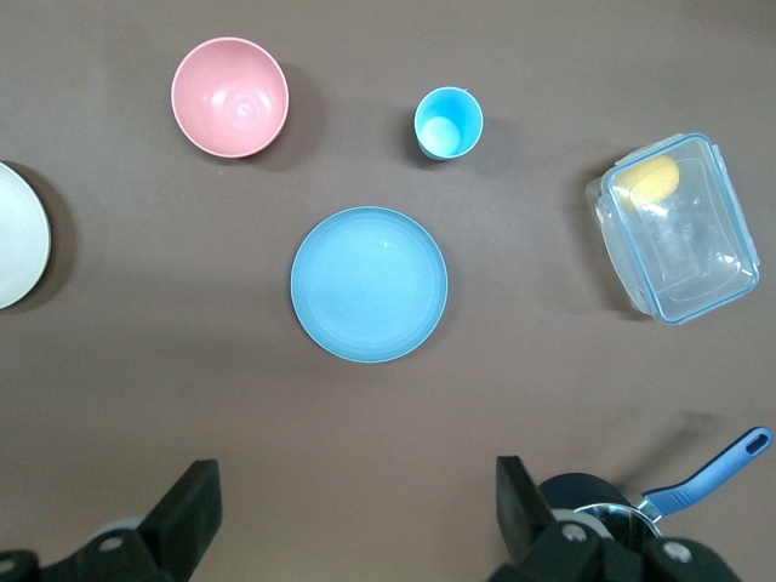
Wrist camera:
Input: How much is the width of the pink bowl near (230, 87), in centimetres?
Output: 13.5 cm
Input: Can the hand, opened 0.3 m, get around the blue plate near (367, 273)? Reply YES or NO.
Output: YES
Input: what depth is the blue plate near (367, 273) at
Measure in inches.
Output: 24.2 in
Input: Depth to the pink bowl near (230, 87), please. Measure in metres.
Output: 0.576 m
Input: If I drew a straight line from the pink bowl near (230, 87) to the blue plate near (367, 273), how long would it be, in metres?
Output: 0.286 m
